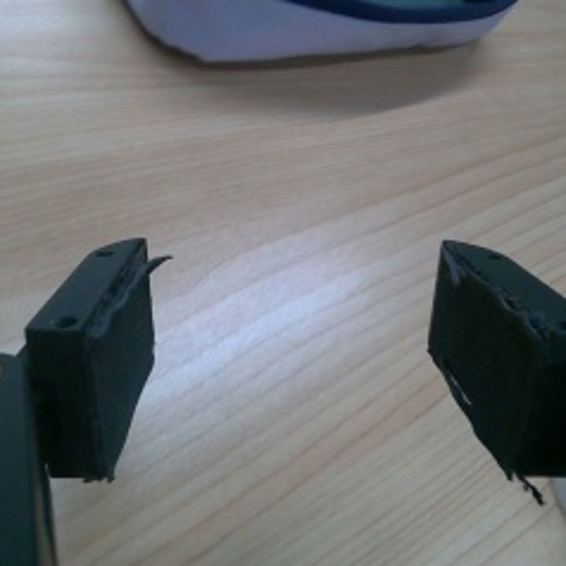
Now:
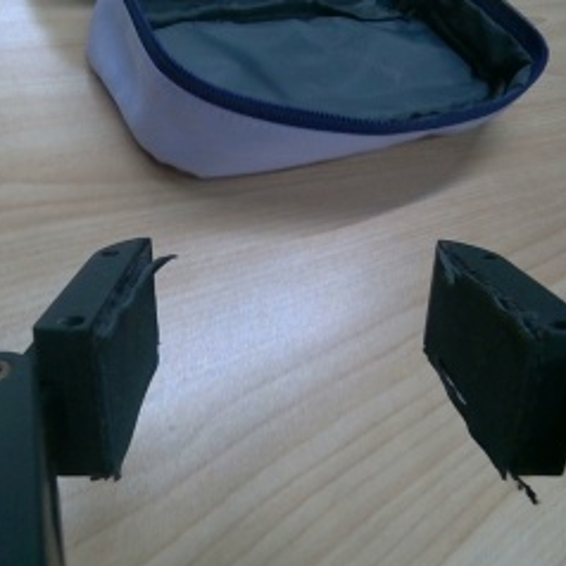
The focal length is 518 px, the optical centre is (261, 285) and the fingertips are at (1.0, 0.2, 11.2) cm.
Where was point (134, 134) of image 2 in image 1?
[140, 19]
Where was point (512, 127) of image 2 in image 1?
[503, 51]
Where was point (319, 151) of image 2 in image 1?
[322, 38]
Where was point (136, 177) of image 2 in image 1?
[142, 61]
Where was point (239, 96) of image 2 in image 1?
out of view
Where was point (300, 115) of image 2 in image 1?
out of view
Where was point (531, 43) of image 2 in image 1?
out of view
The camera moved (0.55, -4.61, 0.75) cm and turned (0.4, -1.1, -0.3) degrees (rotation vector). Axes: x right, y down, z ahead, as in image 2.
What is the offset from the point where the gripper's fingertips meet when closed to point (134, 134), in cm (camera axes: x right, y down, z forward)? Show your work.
Match in image 1: (140, 19)
Lens distortion: small
Without the rotation = (140, 19) rotated by (-0.4, 1.1, 0.3) degrees = (152, 24)
Disparity in y = 24 - 134 = -110 px
Pixels from centre = 24 - 285 = -261 px
Depth = (focal length * move down - pixels from centre * move ahead) / disparity = (518 * (-4.61) - (-261) * 0.75) / (-110) = (-2387.98 - (-195.75)) / (-110) = -2192.23 / (-110) = 19.9 cm
Right of the camera = (x - centre x) * depth / focal length = (134 - 261) * 19.9 / 518 = -4.9 cm
Down from the camera = (y - centre y) * depth / focal length = (134 - 285) * 19.9 / 518 = -5.8 cm
Offset = (right, down, depth) - fingertips = (-4.9, -5.8, 19.9) - (1.0, 0.2, 11.2) = (-5.9, -6.0, 8.7) cm
Between the fingers? no
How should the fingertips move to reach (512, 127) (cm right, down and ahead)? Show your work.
Match in image 1: (503, 51)
Lens distortion: small
Without the rotation = (503, 51) rotated by (-0.4, 1.1, 0.3) degrees = (516, 55)
Disparity in y = 55 - 127 = -72 px
Pixels from centre = 55 - 285 = -230 px
Depth = (focal length * move down - pixels from centre * move ahead) / disparity = (518 * (-4.61) - (-230) * 0.75) / (-72) = (-2387.98 - (-172.5)) / (-72) = -2215.48 / (-72) = 30.8 cm
Right of the camera = (x - centre x) * depth / focal length = (512 - 261) * 30.8 / 518 = 14.9 cm
Down from the camera = (y - centre y) * depth / focal length = (127 - 285) * 30.8 / 518 = -9.4 cm
Offset = (right, down, depth) - fingertips = (14.9, -9.4, 30.8) - (1.0, 0.2, 11.2) = (13.9, -9.6, 19.6) cm
Between the fingers? no
